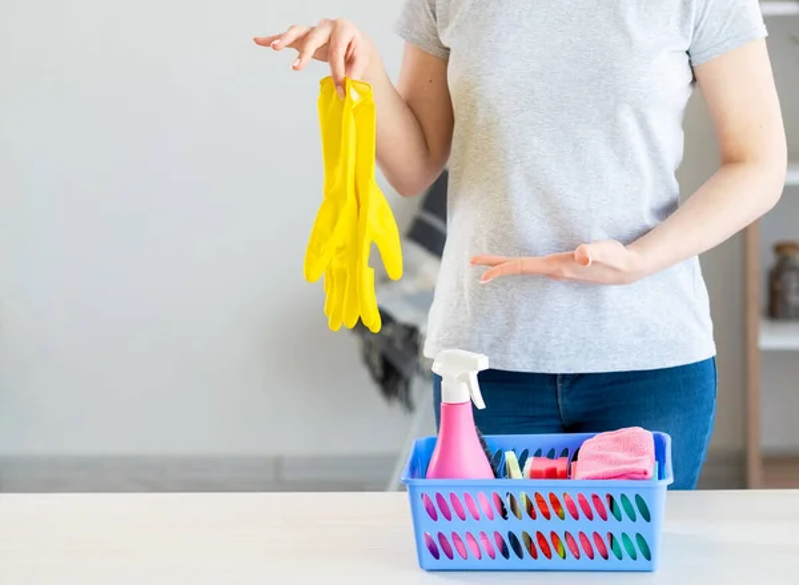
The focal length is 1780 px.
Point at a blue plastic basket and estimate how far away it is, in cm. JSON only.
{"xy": [535, 513], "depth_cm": 192.3}
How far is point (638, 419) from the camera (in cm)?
228.7
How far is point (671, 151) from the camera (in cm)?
233.1
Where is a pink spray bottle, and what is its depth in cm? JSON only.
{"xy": [462, 432], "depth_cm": 197.4}
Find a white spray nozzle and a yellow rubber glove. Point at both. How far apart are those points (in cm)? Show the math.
White spray nozzle: pixel (460, 376), depth ~ 196.0 cm
Yellow rubber glove: pixel (350, 211), depth ~ 218.6 cm
Difference across the image ~ 23.0 cm
Depth difference = 218.6 - 196.0 = 22.6 cm
Total distance = sqrt(difference across the image**2 + depth difference**2) = sqrt(23.0**2 + 22.6**2) = 32.2 cm
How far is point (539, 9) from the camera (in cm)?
231.6
